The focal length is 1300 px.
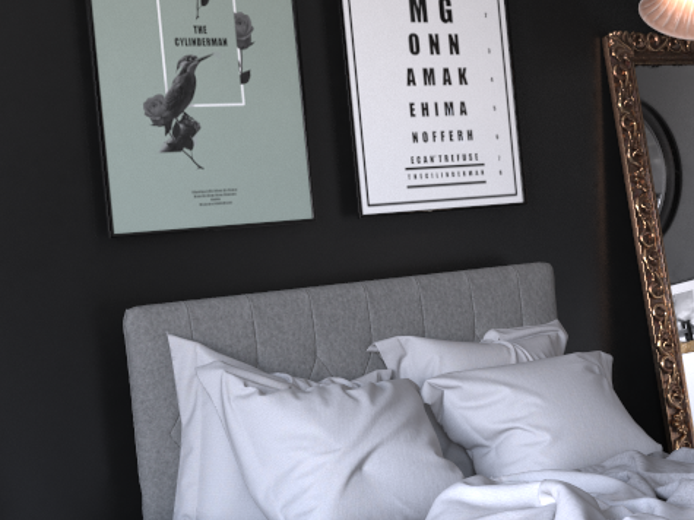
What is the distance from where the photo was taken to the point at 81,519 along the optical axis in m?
3.97

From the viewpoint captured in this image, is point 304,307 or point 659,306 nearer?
point 304,307

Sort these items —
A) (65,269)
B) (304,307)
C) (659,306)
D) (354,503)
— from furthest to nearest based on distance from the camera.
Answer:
(659,306), (304,307), (65,269), (354,503)

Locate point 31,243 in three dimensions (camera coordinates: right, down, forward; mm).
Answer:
(-972, -52, 3924)

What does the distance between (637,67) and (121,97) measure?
2.36 metres

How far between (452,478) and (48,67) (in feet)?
5.76

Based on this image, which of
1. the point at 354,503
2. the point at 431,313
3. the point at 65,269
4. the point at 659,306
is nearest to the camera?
the point at 354,503

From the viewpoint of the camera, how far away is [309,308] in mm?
4311

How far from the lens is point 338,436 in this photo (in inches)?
146

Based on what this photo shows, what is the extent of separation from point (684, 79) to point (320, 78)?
1.81 m

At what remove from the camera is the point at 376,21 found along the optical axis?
4.68 meters

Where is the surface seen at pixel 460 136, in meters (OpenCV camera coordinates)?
(0.42, -0.46, 4.88)

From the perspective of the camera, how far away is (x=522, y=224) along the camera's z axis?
5.10m

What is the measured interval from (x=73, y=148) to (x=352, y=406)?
1.19 m

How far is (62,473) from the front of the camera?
3942 mm

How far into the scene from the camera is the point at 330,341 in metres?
4.34

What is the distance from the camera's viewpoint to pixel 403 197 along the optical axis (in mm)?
4709

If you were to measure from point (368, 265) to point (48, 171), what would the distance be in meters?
1.25

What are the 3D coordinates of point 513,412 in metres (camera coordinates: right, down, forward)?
(0.52, 0.48, 4.12)

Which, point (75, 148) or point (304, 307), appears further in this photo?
point (304, 307)

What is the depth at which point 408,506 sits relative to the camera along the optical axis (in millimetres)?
3689

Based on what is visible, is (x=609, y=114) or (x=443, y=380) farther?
(x=609, y=114)

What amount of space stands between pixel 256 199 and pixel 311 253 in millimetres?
312
